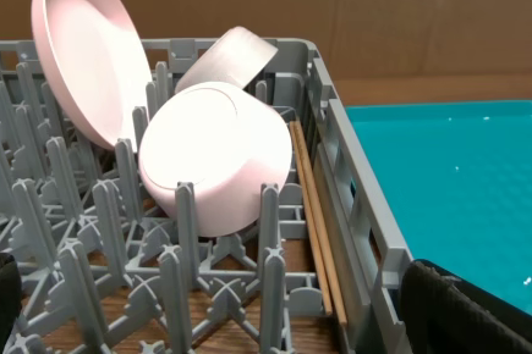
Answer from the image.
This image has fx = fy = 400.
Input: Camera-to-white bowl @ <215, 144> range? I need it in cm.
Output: Roughly 26.4 cm from the viewpoint.
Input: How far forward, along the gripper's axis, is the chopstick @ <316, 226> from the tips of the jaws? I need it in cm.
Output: 17.1 cm forward.
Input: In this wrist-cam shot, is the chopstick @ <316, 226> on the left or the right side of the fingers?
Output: Right, judging by the image.
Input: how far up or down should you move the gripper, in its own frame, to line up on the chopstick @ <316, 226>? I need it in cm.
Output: Shift 12.4 cm down.
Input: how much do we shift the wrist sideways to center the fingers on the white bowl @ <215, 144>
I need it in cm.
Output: Around 0.2 cm right.
